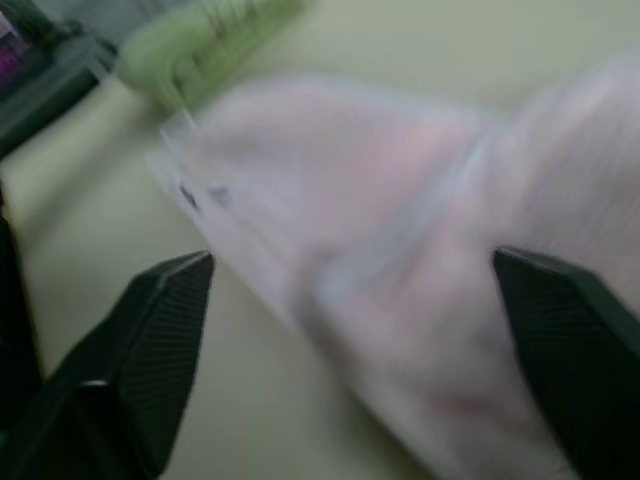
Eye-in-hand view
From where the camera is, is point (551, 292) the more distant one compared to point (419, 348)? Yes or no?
No.
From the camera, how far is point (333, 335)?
Around 12.7 centimeters.
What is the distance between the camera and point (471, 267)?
Around 11.0 centimeters.
